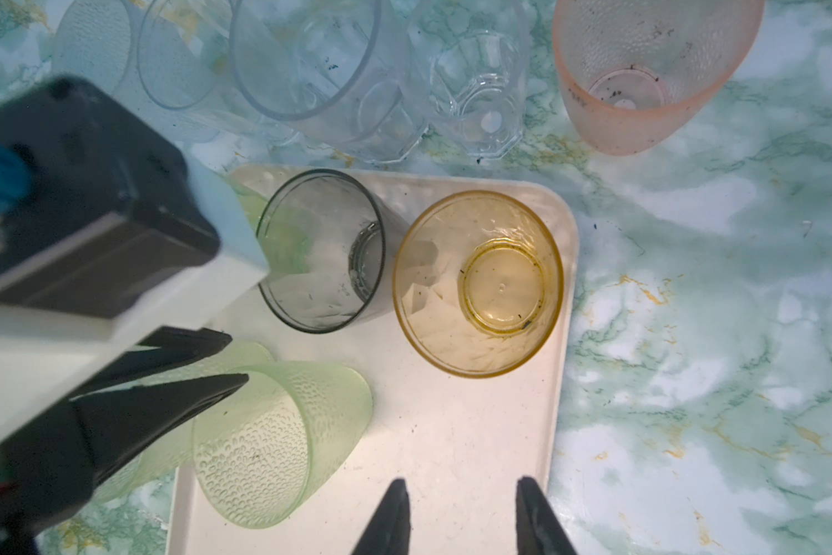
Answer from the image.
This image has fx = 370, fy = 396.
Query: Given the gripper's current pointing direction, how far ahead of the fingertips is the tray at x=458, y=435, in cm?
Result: about 10.8 cm
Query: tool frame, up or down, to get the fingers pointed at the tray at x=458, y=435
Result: down
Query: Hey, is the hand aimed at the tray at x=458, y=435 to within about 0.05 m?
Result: nope
